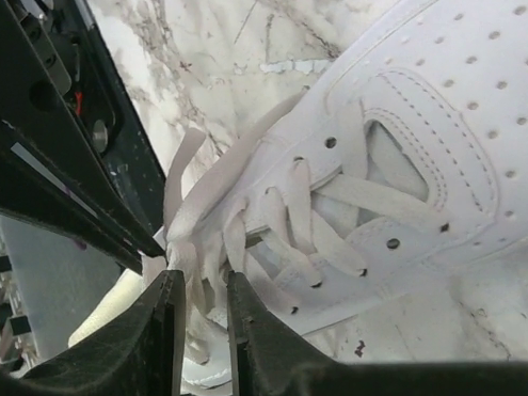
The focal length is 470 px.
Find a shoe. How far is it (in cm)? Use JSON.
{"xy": [474, 132], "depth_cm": 12.4}
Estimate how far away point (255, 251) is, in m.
0.155
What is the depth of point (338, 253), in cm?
14.1
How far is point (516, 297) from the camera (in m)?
0.178
